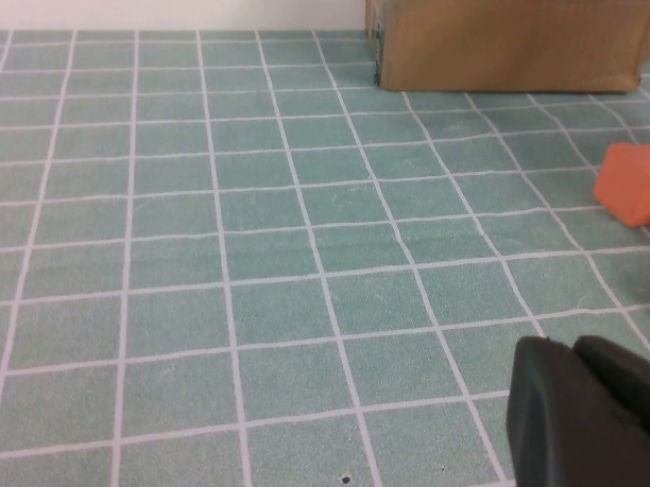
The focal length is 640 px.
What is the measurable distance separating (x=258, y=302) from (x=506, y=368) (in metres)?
0.12

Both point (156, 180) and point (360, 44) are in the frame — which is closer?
point (156, 180)

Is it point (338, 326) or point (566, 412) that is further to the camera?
point (338, 326)

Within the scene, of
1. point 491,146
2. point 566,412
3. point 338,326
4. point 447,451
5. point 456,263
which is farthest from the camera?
point 491,146

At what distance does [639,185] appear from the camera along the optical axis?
1.189 feet

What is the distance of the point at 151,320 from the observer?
29.9 cm

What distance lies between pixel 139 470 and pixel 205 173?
196mm

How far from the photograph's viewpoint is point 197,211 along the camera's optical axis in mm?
363

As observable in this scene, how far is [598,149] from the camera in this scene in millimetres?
441

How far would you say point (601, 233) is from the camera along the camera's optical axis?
0.37 metres

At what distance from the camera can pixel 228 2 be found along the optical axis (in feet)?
1.74

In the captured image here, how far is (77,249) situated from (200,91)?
0.585 ft

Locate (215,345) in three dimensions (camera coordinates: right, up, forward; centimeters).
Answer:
(-5.0, -4.6, 29.0)

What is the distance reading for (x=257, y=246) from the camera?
1.124 ft

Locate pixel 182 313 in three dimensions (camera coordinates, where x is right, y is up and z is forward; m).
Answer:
(-0.067, -0.033, 0.303)

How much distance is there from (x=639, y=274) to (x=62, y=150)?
0.34 m

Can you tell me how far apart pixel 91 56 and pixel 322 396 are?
0.35 meters

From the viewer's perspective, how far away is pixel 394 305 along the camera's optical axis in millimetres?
316

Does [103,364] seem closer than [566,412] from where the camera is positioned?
No

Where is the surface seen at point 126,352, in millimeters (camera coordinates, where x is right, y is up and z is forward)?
(-87, -48, 284)

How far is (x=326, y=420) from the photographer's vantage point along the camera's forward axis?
26.4 centimetres

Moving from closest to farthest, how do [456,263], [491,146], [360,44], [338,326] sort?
[338,326] → [456,263] → [491,146] → [360,44]
